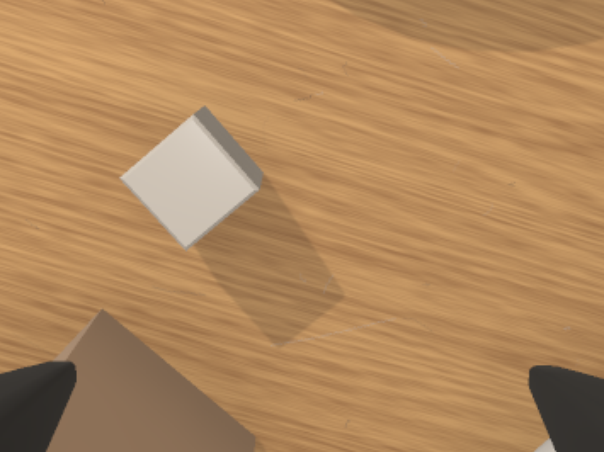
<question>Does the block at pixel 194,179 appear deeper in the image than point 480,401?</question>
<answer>no</answer>
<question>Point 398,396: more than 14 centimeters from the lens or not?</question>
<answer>yes</answer>
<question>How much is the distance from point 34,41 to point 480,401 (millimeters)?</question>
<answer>186 millimeters</answer>
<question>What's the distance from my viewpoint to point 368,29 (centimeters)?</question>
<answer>21.5 centimeters</answer>
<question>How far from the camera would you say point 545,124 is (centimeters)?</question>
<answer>22.3 centimeters</answer>
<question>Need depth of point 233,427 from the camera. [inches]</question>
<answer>9.6 inches</answer>
